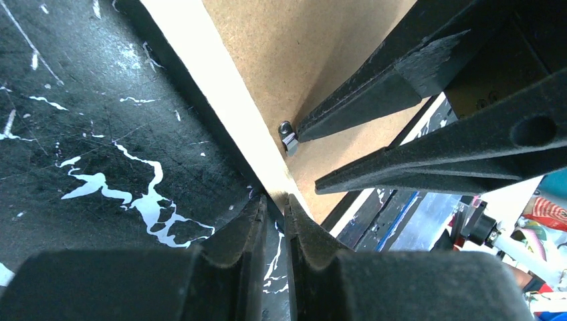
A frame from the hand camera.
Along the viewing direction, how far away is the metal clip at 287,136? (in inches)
5.6 in

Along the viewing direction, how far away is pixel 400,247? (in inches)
19.5 in

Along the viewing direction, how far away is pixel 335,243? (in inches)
3.3 in

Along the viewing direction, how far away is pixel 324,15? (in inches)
4.9 in

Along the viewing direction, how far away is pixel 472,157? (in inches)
3.5 in

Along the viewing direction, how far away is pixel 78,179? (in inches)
3.7 in

